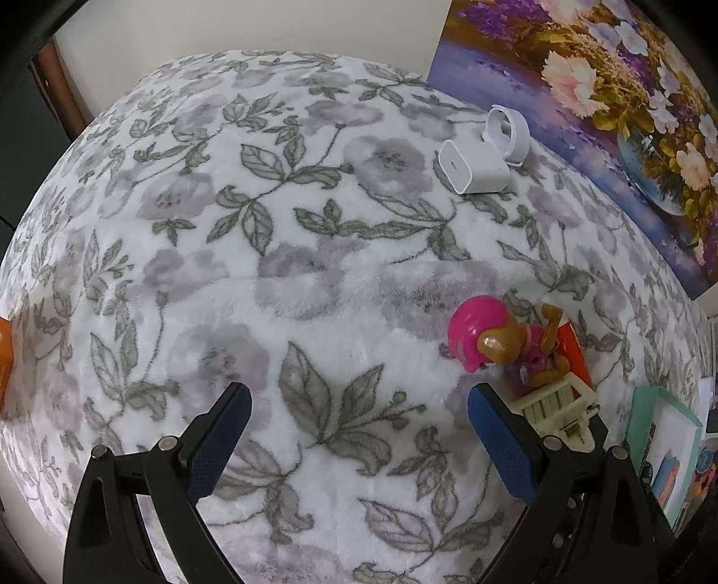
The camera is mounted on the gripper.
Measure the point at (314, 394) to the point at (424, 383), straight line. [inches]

Approx. 2.3 in.

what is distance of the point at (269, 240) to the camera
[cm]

Approx. 16.0 cm.

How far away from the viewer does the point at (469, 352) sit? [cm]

Approx. 12.9 cm.

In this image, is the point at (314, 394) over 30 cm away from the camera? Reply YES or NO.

NO.

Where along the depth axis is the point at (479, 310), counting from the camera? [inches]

Approx. 5.0 in.

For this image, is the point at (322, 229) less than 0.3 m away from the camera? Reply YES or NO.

YES.

